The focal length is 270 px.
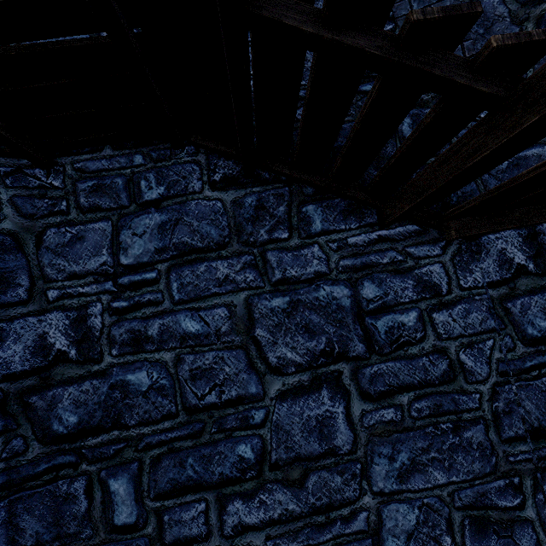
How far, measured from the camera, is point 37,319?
2.60 meters

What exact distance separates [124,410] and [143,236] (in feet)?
5.44

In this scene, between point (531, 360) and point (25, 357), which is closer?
point (25, 357)

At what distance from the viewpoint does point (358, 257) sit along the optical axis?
2791 millimetres

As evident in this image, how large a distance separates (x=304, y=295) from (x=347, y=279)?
18.6 inches

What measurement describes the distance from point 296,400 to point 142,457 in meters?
1.50

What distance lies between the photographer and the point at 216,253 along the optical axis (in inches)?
108

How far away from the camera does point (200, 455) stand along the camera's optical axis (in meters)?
2.51

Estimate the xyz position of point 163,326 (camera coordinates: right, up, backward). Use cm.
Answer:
(-106, -52, -264)

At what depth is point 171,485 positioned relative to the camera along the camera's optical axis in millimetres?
2465

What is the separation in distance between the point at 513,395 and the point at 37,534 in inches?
177

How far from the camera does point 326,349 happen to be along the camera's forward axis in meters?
2.66

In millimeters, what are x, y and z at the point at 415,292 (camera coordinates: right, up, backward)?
(1438, -194, -2764)

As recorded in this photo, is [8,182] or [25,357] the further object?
[8,182]

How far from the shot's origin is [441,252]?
111 inches

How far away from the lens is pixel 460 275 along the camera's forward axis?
9.19 feet

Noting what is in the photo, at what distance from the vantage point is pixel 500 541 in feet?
8.17

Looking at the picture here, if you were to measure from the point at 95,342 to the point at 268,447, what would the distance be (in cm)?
190

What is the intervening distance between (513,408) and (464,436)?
563 mm

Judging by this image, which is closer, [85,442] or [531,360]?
[85,442]

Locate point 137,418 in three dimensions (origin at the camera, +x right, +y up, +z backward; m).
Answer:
(-1.25, -1.35, -2.53)
